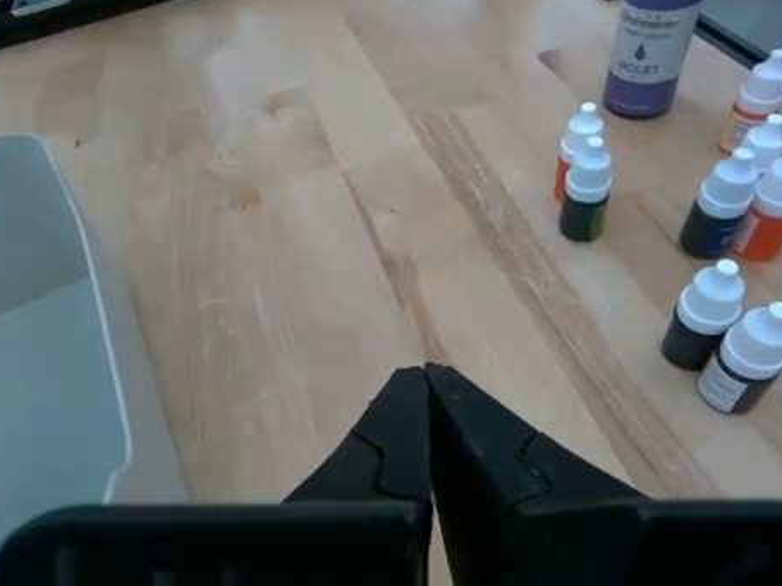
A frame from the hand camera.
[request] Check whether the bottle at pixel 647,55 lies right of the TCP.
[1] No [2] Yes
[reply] 2
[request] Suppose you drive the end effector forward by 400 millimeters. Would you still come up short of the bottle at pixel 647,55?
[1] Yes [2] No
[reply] 2
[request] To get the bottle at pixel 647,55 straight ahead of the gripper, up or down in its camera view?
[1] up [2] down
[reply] 1
